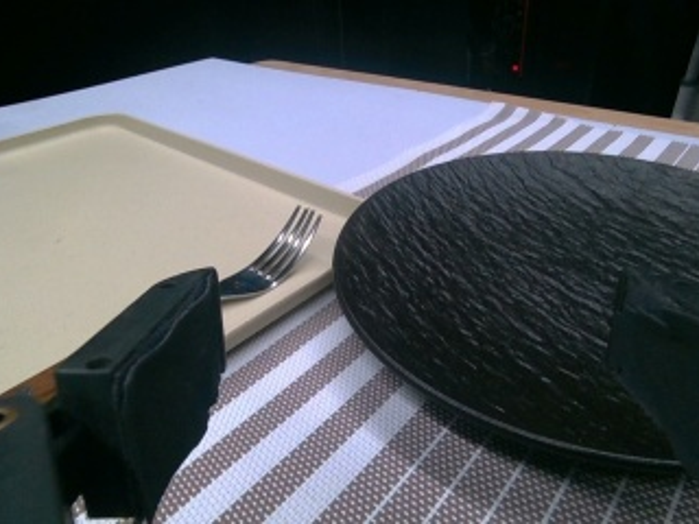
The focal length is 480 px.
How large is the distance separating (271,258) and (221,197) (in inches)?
3.86

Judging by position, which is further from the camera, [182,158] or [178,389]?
[182,158]

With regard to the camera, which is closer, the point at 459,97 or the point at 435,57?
the point at 459,97

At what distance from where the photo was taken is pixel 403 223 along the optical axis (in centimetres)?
23.7

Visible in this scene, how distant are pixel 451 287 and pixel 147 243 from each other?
0.582 ft

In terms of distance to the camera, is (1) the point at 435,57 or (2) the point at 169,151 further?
(1) the point at 435,57

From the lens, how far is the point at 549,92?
175.4 cm

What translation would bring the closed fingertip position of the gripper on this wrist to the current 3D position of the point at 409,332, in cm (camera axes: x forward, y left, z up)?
(6.0, -0.8, -1.9)

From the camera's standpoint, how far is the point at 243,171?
1.121 ft

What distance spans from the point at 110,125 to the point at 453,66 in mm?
1568

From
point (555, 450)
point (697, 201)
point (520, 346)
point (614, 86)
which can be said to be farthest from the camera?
point (614, 86)

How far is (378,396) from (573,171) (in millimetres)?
180

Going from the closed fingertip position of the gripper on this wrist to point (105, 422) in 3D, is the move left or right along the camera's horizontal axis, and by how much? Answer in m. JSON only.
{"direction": "left", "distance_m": 0.046}

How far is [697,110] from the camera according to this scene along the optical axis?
139.4cm

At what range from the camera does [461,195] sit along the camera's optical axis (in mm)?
259

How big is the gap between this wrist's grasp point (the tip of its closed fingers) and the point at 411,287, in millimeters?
87

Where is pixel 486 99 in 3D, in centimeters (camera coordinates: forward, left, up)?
(48.7, -14.3, 16.9)

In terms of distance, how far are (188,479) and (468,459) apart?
0.289 feet

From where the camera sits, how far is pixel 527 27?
1.74m

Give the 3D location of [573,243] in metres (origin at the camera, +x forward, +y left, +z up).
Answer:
(0.221, -0.107, 0.009)

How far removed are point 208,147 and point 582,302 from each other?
291mm

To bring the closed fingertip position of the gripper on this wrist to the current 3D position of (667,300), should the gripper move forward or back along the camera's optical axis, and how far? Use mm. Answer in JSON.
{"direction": "back", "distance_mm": 37}

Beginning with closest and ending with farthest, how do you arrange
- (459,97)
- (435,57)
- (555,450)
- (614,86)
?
(555,450) < (459,97) < (614,86) < (435,57)

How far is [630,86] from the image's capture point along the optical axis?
152.1 centimetres

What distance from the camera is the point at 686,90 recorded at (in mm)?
1365

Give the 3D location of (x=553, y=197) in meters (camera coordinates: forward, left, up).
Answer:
(0.252, -0.111, 0.035)

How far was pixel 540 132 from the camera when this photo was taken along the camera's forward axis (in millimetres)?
376
